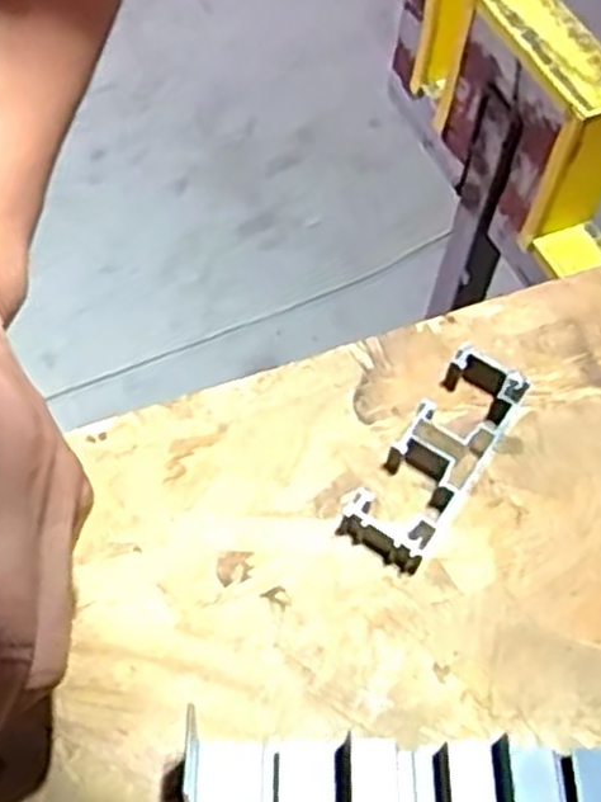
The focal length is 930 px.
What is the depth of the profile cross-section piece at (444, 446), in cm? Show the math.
Edge pixels: (500, 363), (371, 551)
Actual size ~ 8.5 cm
Apparent size = sqrt((500 - 371)**2 + (551 - 363)**2) = 228 px
Distance = focal length * actual size / apparent size = 930 * 8.5 / 228 = 34.7 cm
